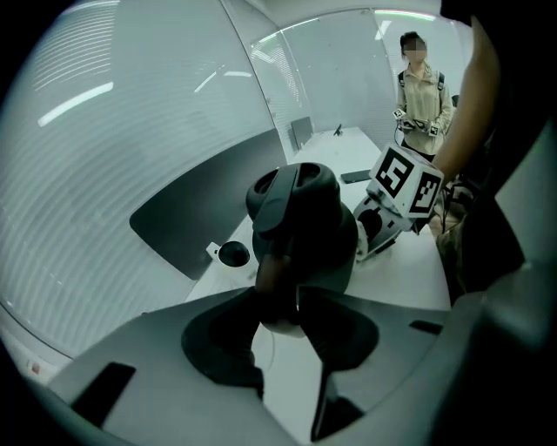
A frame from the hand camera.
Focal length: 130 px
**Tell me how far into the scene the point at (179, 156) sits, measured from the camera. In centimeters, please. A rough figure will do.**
Approximately 31 cm.

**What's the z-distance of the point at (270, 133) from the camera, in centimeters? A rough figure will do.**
It's about 64 cm away.

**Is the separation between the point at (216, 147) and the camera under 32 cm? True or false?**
False

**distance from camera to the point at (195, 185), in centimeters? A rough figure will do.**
Its depth is about 32 cm.

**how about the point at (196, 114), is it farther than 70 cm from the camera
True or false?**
False

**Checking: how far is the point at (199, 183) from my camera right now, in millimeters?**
Looks like 333 mm.

